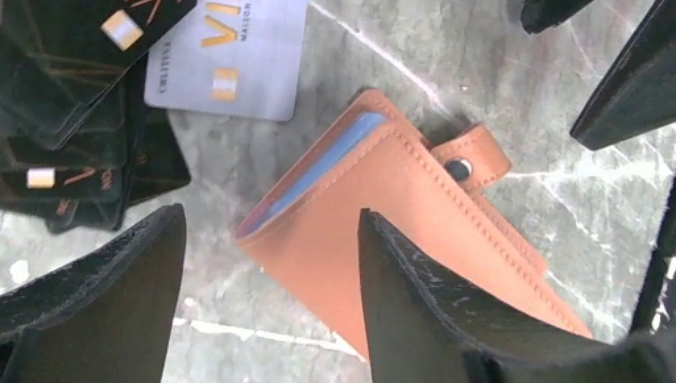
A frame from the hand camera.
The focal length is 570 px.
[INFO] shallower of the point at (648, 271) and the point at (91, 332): point at (91, 332)
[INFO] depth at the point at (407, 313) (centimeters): 9.0
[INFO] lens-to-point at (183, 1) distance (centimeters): 18.6
